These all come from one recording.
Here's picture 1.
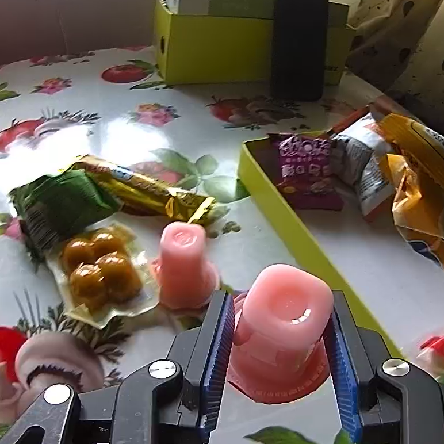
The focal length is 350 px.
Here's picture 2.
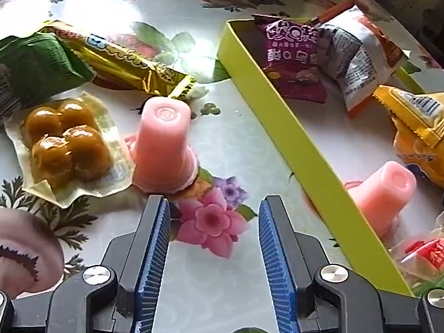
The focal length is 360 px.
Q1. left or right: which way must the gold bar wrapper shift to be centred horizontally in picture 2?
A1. right

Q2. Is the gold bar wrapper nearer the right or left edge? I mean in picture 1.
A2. left

